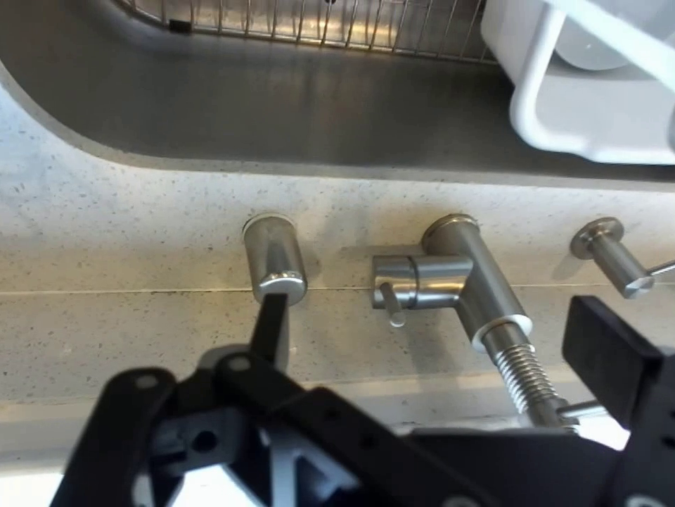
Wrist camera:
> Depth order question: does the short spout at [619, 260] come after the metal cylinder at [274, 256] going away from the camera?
Yes.
